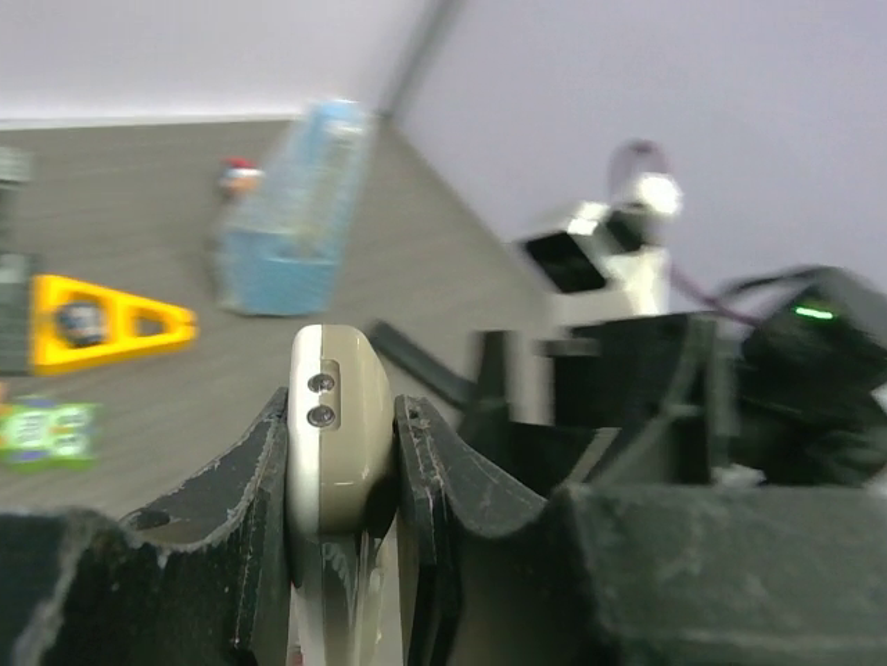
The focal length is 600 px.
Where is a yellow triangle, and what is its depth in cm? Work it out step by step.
Location: (128, 308)
Edge pixels: (32, 325), (194, 325)
Apparent size = 194 - 32 = 162 px
Actual size ≈ 13.0 cm
Distance = focal length * actual size / apparent size = 600 * 13.0 / 162 = 48.1 cm
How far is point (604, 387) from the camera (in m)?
0.27
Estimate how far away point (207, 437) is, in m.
0.50
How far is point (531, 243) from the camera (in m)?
0.29
